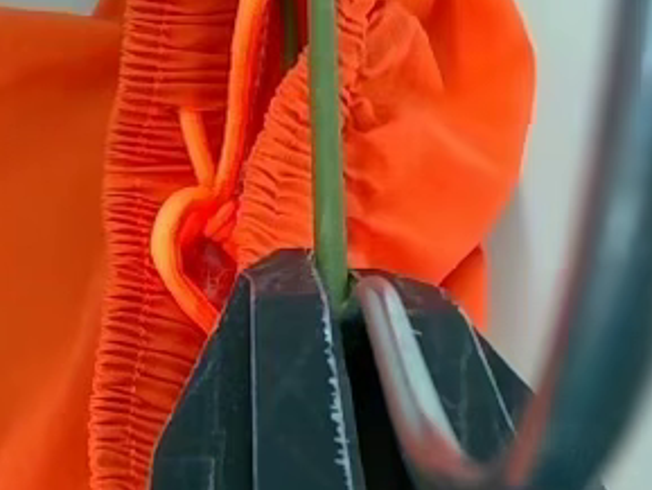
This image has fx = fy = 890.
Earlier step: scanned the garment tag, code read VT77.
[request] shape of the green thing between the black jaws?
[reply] long, thin, straight rod
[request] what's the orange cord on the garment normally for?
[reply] It's a drawstring, used to tighten the garment so it fits.
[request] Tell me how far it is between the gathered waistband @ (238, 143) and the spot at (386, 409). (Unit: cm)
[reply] Around 5.7 cm
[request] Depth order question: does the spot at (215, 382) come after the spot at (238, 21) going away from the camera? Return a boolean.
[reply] False
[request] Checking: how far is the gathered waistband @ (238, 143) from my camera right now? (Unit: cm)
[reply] Around 11.8 cm
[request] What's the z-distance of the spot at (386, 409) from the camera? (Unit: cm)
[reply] Around 7.0 cm
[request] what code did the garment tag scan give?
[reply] The tag scan gave VT77.
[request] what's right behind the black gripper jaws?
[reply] The bright orange fabric is behind the black jaws.
